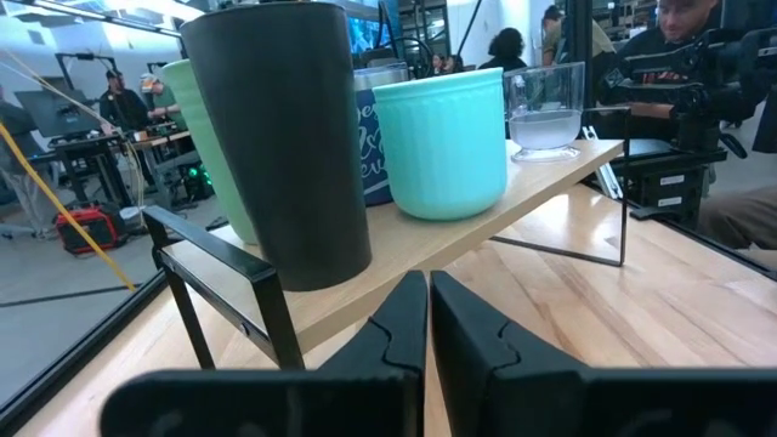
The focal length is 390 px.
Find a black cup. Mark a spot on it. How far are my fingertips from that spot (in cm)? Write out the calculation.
Where the fingertips would meet: at (428, 291), depth: about 11.0 cm
Black cup: at (268, 50), depth: about 15.7 cm
Ahead = object depth - fingertip depth = 15.7 - 11.0 = 4.7 cm
Right of the fingertips: about -5.9 cm
Down from the fingertips: about -8.8 cm
Straight-line distance = sqrt(ahead^2 + right^2 + down^2) = sqrt(4.7^2 + (-5.9)^2 + (-8.8)^2) = 11.6 cm
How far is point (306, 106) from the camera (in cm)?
17.2
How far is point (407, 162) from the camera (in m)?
0.249
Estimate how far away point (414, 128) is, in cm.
23.7
